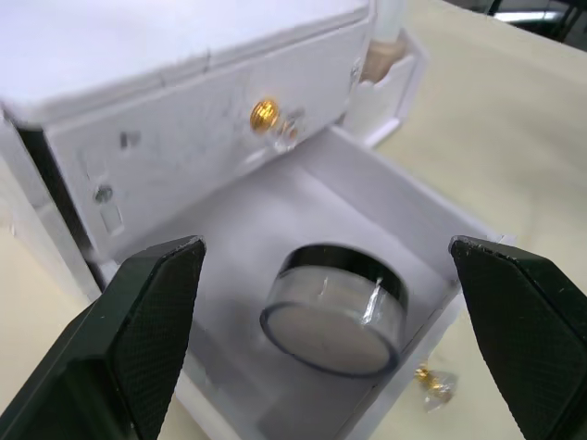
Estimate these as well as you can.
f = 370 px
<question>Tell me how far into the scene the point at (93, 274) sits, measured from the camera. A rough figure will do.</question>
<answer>~13cm</answer>
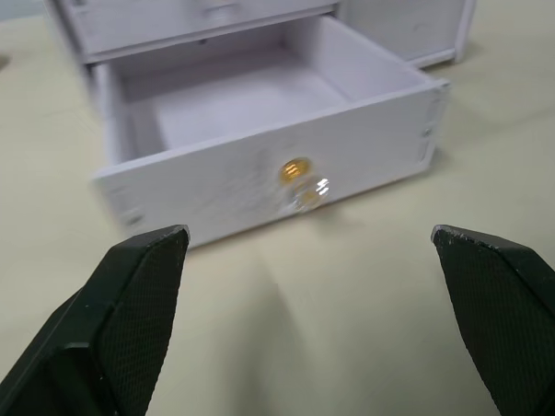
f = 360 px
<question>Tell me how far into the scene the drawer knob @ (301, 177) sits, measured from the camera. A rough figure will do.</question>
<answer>~16cm</answer>
